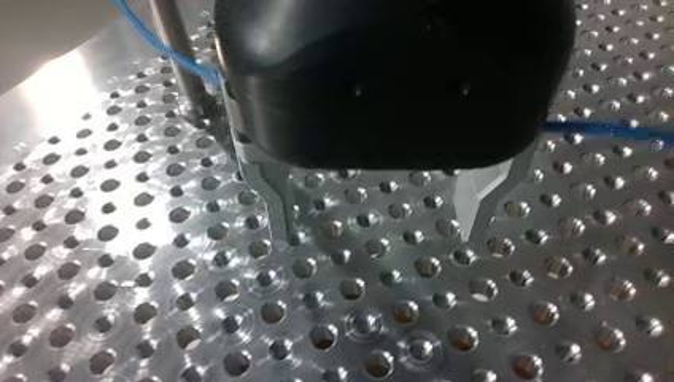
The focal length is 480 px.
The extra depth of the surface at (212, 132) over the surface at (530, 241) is 5.4 cm.
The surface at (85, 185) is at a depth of 21.5 cm.
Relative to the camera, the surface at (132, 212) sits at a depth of 20.3 cm.
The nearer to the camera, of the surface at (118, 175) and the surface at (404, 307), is the surface at (404, 307).
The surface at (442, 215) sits 18.9 cm from the camera.
